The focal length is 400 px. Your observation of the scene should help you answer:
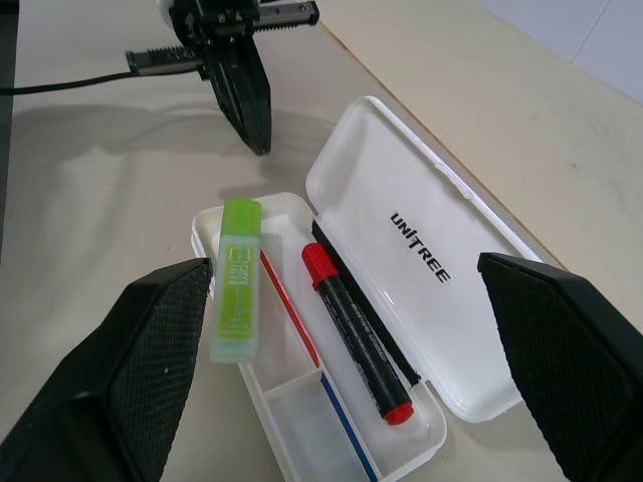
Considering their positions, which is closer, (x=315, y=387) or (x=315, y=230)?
(x=315, y=387)

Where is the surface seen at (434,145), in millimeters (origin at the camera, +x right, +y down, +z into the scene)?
(124, -98, 409)

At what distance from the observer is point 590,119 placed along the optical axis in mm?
488

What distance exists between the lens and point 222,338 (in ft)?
0.642

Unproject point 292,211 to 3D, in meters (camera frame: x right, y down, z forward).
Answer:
(-0.017, -0.022, 0.309)

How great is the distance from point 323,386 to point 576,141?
42.0 cm

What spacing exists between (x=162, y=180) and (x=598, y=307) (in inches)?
12.08

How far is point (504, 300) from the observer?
89mm

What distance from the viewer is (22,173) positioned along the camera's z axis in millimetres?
296

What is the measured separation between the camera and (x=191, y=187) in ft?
1.034

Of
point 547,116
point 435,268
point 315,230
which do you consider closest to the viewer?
point 435,268

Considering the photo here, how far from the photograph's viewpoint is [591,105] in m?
0.515

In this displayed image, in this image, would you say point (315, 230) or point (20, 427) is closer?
point (20, 427)

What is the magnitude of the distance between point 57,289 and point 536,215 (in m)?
0.376

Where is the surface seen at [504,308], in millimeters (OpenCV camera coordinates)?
(43, 16, 89)

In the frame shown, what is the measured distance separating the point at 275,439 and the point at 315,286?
93 millimetres

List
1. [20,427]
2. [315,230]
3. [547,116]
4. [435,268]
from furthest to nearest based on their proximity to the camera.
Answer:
[547,116] > [315,230] > [435,268] > [20,427]

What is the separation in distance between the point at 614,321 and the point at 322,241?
221 mm

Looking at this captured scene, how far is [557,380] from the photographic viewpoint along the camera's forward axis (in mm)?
70

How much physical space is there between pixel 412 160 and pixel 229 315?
13.9 cm

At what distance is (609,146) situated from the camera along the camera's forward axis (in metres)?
0.449

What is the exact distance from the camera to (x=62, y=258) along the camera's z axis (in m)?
0.254

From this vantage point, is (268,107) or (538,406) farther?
(268,107)
